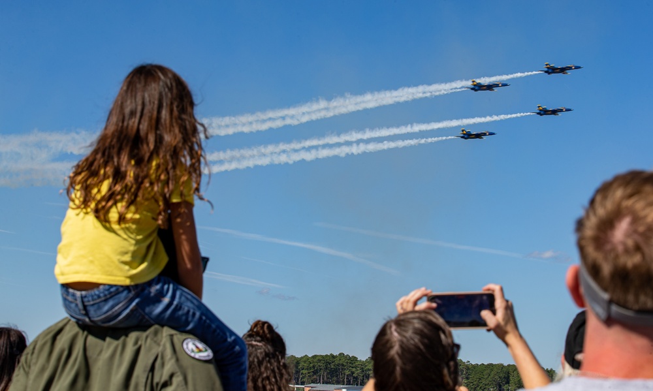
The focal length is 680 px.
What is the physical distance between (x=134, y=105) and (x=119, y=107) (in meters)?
0.13

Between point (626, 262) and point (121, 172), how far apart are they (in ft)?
9.91

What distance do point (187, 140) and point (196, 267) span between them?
82 cm

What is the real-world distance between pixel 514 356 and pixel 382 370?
2.37 feet

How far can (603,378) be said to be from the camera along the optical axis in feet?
8.14

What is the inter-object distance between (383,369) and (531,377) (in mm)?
793

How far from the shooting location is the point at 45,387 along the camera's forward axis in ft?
13.6

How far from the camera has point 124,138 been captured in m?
4.34

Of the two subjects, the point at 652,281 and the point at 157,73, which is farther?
the point at 157,73

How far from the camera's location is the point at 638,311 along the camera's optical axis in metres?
2.34

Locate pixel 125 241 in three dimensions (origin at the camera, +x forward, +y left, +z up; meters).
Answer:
(4.15, 1.23, -0.28)

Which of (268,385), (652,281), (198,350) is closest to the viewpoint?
(652,281)

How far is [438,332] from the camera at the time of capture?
3.75m

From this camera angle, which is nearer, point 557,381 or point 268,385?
point 557,381

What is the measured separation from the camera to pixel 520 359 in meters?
3.58

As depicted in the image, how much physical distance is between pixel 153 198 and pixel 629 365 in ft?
9.26

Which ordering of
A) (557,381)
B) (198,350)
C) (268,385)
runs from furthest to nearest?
1. (268,385)
2. (198,350)
3. (557,381)

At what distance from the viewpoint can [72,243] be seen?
13.9 feet

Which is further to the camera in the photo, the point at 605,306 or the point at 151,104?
the point at 151,104

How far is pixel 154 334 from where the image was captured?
13.5 feet

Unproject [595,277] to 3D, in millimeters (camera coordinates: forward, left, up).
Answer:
(2426, -961, -294)

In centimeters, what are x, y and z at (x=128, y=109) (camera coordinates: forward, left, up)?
(441, 129, 56)

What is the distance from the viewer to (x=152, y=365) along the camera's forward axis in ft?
13.4
